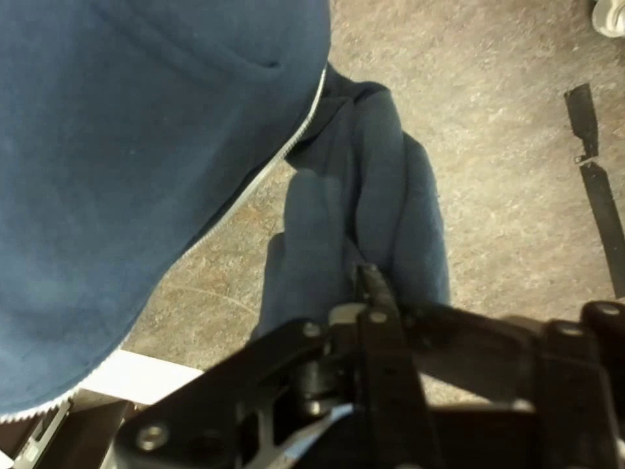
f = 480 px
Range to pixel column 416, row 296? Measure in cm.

15.0 centimetres

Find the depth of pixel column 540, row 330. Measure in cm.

12.4 centimetres

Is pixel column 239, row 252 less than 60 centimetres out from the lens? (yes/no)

no

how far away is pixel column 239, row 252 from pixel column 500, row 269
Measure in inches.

27.0 inches

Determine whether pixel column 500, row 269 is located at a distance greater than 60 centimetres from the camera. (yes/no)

yes

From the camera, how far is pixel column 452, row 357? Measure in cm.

10.4 centimetres

